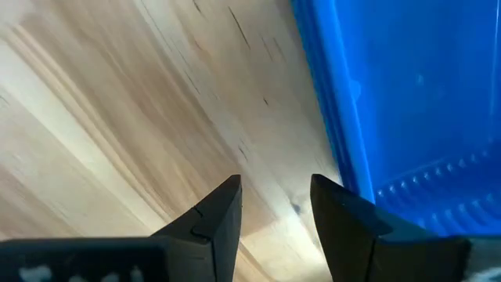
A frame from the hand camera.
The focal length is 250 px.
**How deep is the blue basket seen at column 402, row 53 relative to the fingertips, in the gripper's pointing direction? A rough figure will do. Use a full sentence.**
Along the tool axis, the blue basket sits beyond the tool tip by 0.04 m.

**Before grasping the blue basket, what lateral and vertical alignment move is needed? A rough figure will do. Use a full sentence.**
Aligning the claw with the blue basket in the gripper's own frame takes 0.07 m to the right and 0.05 m up.

